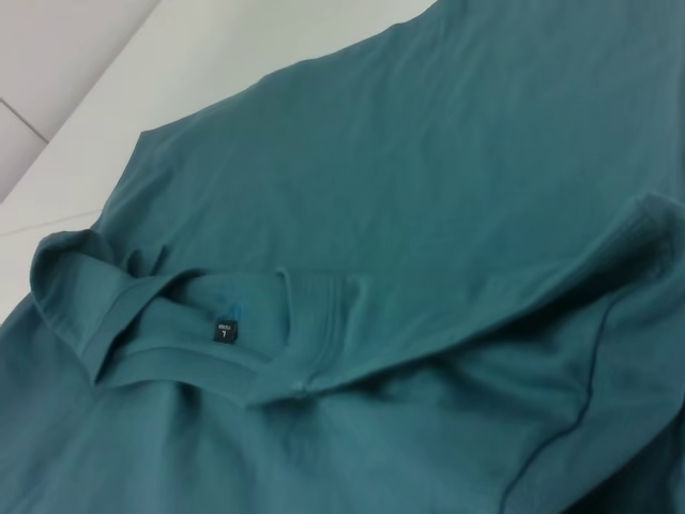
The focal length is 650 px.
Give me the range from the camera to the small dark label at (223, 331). ~384 mm
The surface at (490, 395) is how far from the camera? ~261 mm
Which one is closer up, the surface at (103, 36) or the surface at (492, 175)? the surface at (492, 175)
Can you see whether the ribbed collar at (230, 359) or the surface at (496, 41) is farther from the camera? the surface at (496, 41)
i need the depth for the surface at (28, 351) ~491 mm
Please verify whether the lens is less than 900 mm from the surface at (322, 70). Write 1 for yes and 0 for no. 1
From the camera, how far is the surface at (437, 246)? ~342 mm
